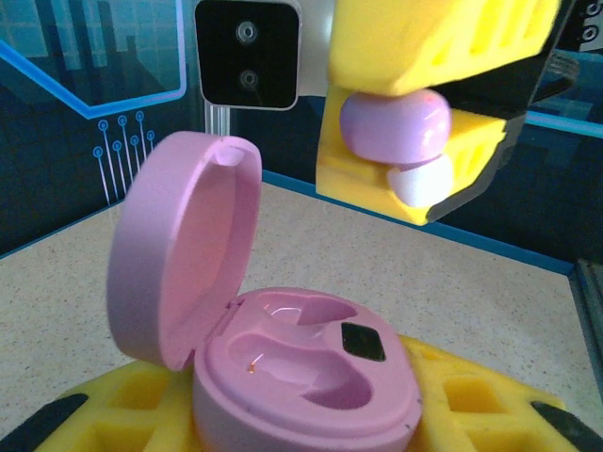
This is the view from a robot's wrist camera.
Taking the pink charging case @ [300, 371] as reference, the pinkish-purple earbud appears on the right side in the photo.
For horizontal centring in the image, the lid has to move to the right.
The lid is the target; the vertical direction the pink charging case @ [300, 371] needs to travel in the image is up.
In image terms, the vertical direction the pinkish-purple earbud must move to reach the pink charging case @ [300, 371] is down.
